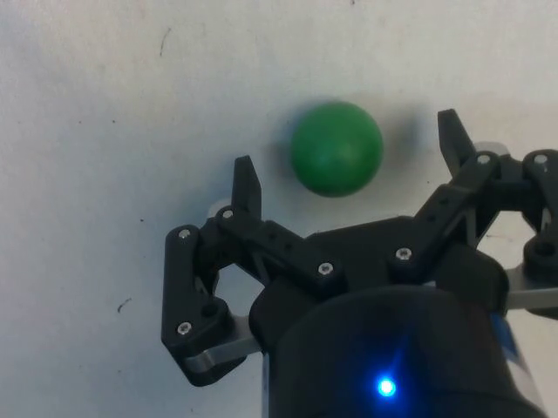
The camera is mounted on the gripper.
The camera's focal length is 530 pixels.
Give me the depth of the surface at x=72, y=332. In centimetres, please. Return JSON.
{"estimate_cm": 34.0}
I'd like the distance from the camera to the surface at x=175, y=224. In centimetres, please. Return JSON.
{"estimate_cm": 28.8}
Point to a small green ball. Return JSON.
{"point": [336, 149]}
